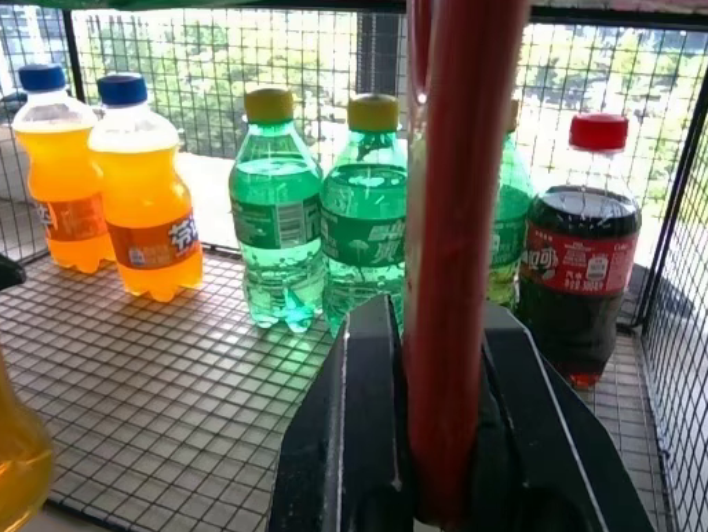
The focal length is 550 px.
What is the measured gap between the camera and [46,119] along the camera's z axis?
15.82 inches

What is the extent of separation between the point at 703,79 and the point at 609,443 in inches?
13.30

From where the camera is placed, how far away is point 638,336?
380mm

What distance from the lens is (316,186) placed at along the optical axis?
34.1cm

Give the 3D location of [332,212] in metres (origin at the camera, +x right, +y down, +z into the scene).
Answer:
(-0.012, -0.031, 0.318)

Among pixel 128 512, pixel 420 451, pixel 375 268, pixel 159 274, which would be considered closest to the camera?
pixel 420 451

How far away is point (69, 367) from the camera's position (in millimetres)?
343

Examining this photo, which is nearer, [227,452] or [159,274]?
[227,452]

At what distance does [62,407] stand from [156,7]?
0.765 feet

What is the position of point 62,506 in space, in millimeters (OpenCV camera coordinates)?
(-133, 110, 248)

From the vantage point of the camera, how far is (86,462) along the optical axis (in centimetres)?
27.3

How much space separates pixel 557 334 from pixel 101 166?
31.4cm

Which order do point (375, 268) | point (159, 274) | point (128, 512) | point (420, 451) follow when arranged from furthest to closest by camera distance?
point (159, 274) → point (375, 268) → point (128, 512) → point (420, 451)

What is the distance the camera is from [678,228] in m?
0.344

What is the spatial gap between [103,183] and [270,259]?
0.443 ft

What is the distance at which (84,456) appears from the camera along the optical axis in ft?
0.906

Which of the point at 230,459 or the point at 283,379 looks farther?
the point at 283,379

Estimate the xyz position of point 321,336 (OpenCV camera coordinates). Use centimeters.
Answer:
(-2.2, 4.9, 38.0)

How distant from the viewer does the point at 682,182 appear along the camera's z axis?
1.108 ft

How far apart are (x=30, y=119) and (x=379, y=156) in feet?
0.892

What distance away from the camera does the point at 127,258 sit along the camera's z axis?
393mm

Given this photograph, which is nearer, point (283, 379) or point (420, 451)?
point (420, 451)

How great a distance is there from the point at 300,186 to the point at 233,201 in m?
0.046
